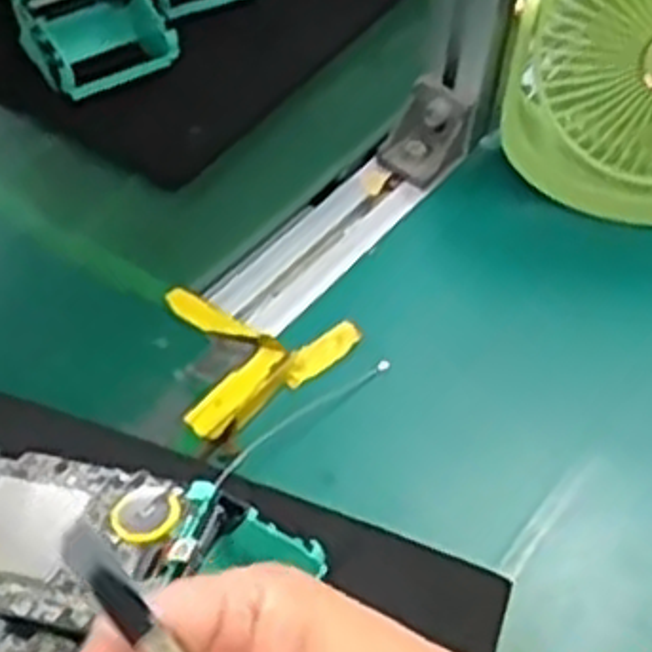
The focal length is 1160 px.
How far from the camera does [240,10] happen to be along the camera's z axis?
72.6 cm

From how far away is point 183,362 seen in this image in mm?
554

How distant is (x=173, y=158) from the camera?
2.198 ft

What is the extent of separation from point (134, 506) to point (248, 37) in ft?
1.187

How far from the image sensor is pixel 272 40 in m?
0.734

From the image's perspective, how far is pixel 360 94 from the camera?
731mm

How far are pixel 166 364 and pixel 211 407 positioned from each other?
0.102 ft

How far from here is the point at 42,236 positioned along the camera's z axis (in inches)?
24.54

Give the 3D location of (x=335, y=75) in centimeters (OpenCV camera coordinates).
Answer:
(0.8, -15.6, 74.7)

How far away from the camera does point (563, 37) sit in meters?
0.591

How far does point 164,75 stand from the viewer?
2.251ft

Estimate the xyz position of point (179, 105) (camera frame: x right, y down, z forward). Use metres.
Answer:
(-0.079, -0.122, 0.681)

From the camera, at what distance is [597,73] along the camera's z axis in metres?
0.613

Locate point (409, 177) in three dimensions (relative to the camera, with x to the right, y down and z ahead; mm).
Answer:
(49, -84, 673)
